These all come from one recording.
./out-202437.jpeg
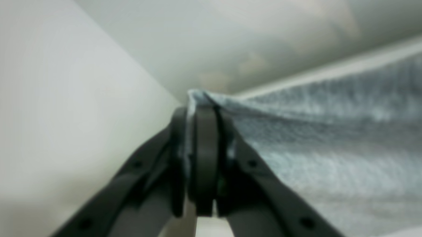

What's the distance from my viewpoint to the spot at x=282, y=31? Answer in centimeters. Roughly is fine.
59
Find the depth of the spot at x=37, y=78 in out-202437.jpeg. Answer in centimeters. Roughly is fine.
48
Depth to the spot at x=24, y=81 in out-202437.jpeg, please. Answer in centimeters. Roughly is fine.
46
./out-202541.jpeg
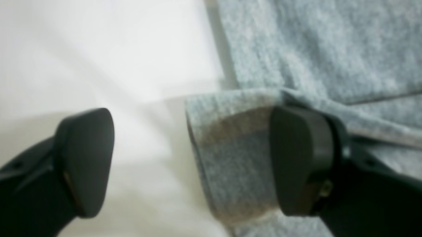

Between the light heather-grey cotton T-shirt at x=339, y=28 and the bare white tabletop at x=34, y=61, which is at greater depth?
bare white tabletop
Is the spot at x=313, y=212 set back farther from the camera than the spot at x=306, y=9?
No
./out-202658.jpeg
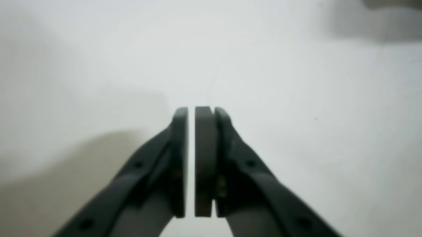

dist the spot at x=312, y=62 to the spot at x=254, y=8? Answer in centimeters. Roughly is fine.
5
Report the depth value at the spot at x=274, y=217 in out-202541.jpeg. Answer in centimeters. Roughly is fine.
14
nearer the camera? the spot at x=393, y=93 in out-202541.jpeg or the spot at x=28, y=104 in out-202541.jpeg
spot at x=393, y=93 in out-202541.jpeg
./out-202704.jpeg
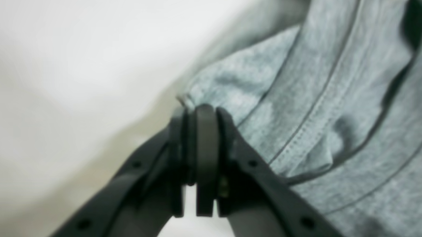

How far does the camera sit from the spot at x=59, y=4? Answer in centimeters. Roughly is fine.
22
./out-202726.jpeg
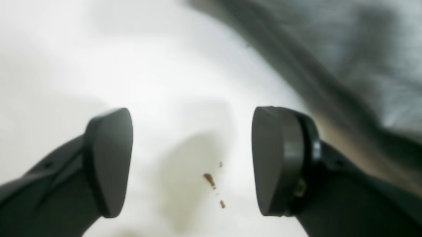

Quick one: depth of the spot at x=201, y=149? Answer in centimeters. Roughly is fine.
15
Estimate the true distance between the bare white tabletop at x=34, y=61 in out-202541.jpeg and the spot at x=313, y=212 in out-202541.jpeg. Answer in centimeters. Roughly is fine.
20
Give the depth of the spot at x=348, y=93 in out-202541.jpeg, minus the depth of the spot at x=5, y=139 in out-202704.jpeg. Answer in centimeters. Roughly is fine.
-10
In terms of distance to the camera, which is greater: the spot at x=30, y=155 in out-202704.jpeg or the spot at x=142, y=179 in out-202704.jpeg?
spot at x=30, y=155 in out-202704.jpeg
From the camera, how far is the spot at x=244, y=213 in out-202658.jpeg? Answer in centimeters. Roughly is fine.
8
